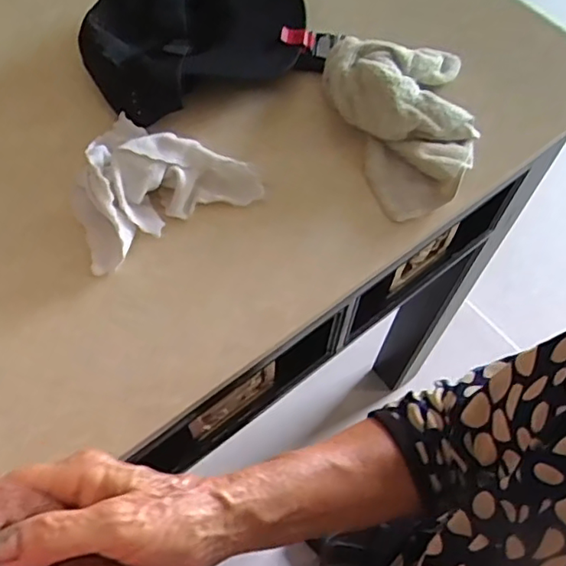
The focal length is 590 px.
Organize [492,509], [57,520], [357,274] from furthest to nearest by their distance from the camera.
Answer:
1. [357,274]
2. [492,509]
3. [57,520]

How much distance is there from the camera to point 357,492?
0.350 metres

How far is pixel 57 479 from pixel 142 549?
5.4 centimetres

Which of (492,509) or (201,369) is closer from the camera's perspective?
(492,509)

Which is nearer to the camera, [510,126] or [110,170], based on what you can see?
[110,170]

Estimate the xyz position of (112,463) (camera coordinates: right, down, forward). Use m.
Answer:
(-0.085, 0.090, 0.297)

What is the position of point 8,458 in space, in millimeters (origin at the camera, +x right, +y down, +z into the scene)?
(-190, 121, 411)

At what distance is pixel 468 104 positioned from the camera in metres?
0.554

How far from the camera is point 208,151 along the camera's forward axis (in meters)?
0.505

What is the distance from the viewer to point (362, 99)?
1.717 feet

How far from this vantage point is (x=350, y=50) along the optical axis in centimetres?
55.7

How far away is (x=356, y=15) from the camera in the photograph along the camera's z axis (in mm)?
690

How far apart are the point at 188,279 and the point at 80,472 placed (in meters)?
0.217

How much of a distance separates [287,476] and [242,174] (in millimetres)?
275

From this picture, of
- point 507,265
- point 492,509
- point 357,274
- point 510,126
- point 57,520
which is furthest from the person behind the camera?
point 507,265

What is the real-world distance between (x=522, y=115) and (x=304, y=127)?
0.208 metres

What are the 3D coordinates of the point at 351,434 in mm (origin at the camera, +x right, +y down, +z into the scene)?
(43, 94, 370)

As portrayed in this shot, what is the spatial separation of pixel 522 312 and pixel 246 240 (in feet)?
4.514

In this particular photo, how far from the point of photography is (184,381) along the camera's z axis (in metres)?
0.441

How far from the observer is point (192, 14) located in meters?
0.604

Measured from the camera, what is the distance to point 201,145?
50.3 centimetres

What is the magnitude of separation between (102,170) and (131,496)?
0.287 m
